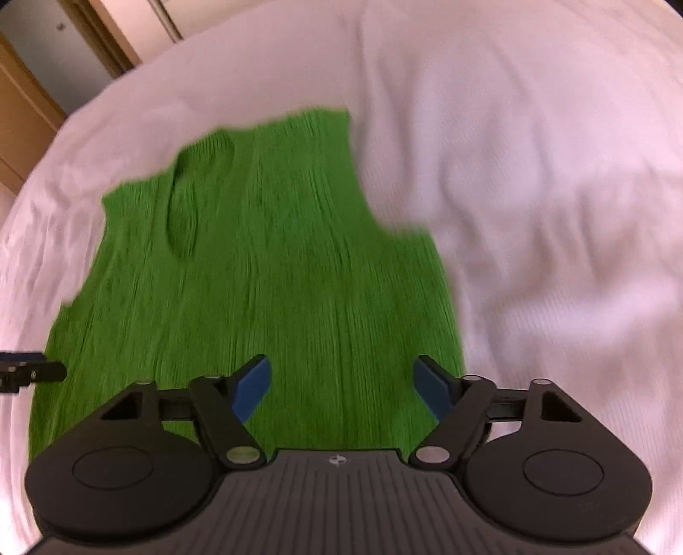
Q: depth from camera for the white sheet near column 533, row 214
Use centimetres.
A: 23
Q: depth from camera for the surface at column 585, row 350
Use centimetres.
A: 17
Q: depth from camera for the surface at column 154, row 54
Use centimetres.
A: 126
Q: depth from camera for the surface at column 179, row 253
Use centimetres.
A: 30
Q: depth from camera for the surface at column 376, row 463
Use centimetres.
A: 6
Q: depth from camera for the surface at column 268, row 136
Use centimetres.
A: 33
